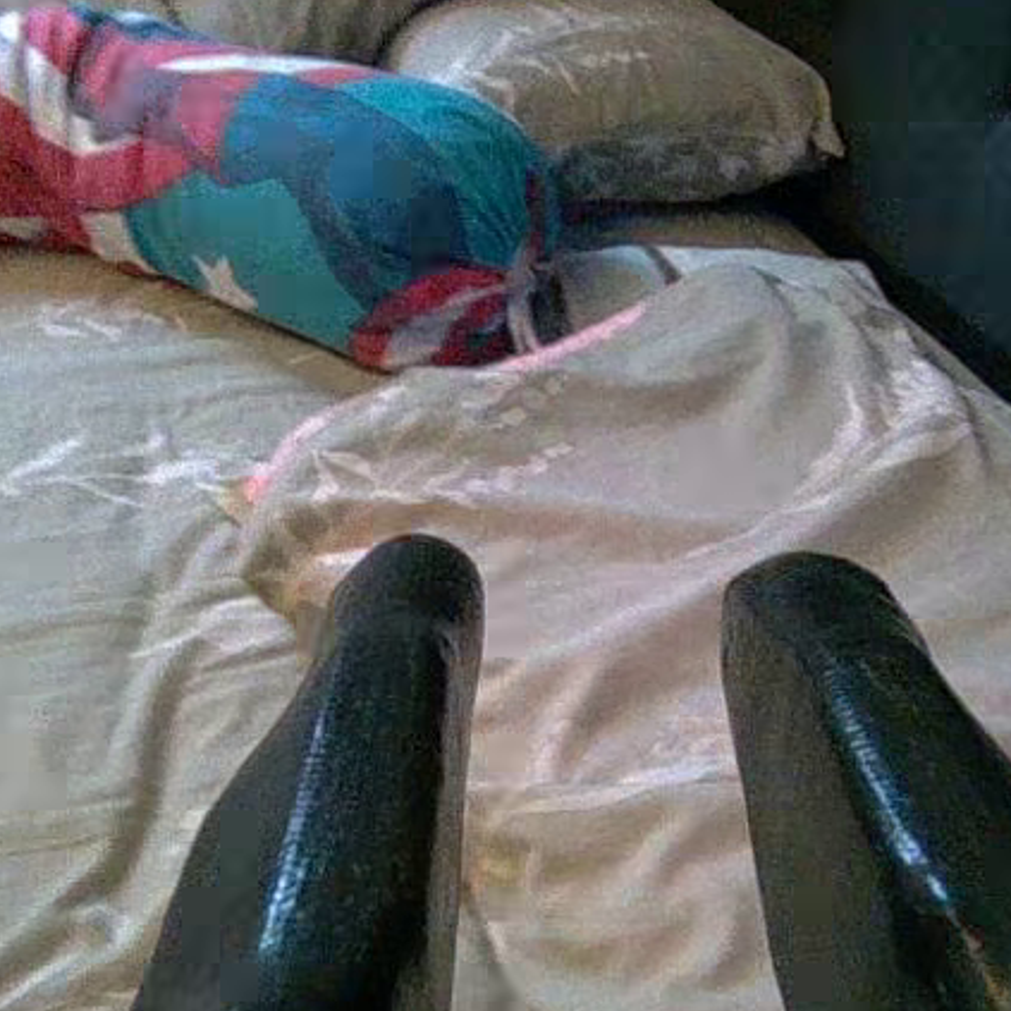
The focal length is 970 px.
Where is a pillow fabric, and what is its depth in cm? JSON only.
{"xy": [369, 209], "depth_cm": 62.8}
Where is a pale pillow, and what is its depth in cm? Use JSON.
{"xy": [342, 15], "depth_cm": 90.8}
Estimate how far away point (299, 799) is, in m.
0.061
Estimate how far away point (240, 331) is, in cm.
75.9
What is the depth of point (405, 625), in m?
0.079
